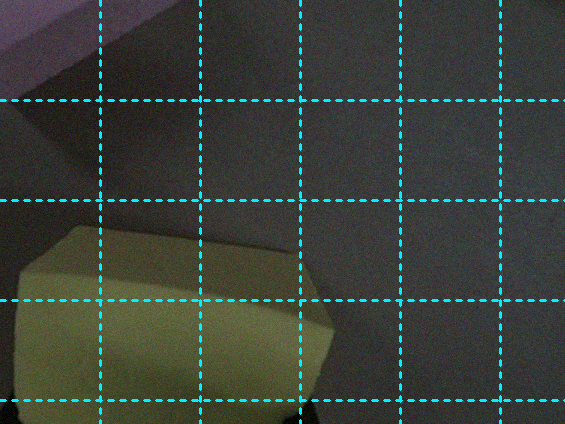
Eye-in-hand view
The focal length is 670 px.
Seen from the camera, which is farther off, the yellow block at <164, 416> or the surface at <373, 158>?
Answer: The surface at <373, 158>.
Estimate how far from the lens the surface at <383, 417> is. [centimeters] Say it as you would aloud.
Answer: Twenty centimetres.
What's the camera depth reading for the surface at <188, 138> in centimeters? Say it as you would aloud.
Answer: Nineteen centimetres.
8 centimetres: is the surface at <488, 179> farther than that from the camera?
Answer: Yes.
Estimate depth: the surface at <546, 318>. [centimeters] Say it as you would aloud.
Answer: Twenty-one centimetres.
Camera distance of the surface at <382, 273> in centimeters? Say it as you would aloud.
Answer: Twenty centimetres.
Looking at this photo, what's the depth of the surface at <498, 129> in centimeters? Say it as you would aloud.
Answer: Twenty centimetres.
